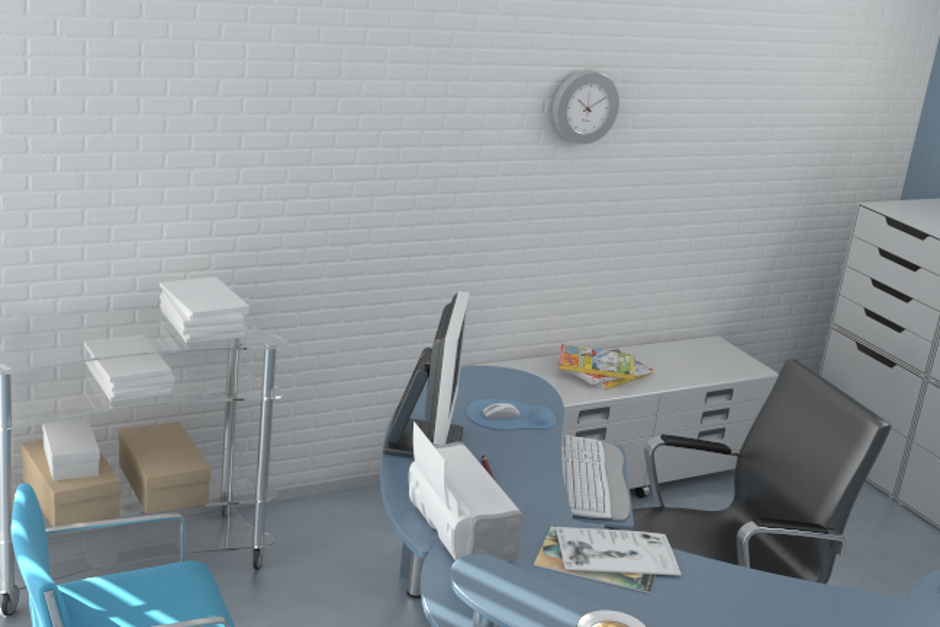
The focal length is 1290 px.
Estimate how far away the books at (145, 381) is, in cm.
408.0
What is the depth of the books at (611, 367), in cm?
511.6
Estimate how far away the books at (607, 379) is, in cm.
514.4
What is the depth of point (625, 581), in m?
3.303
